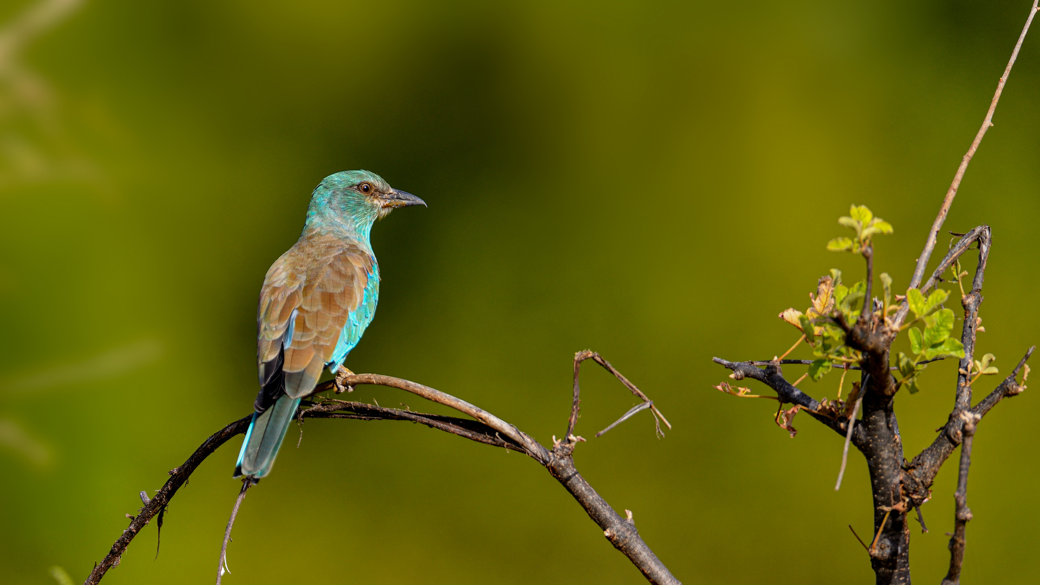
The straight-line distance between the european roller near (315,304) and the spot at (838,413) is 47.5 cm.
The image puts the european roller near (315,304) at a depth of 81.5 cm.
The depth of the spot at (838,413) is 45.8 cm.
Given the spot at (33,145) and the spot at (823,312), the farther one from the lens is the spot at (33,145).
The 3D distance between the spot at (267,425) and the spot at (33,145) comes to 66.3 cm.
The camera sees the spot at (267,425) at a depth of 69.7 cm.
